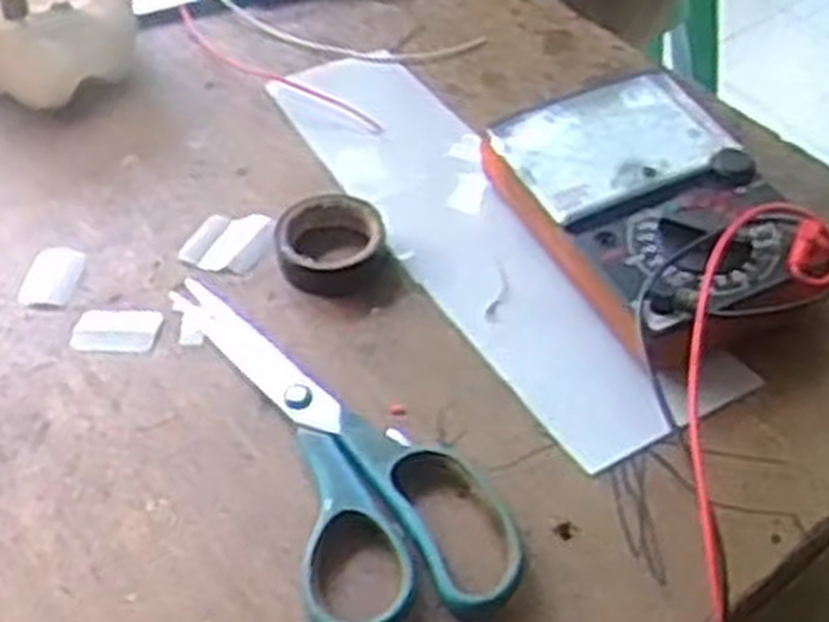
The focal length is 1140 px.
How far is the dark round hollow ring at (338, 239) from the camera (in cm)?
51.1
